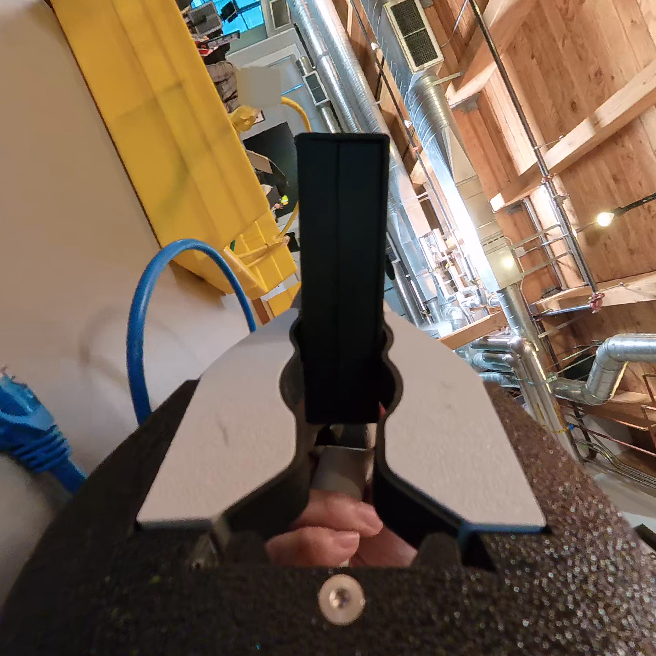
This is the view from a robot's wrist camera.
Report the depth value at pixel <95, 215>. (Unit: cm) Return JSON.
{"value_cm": 24.4}
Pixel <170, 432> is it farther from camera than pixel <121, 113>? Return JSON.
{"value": false}
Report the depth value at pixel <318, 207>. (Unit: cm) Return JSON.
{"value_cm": 10.1}
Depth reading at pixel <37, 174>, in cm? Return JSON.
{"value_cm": 20.2}
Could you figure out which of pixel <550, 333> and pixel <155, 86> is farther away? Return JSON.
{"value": "pixel <550, 333>"}
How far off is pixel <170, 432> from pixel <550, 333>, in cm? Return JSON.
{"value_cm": 465.7}
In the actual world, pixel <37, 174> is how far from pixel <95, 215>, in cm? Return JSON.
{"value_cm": 4.3}
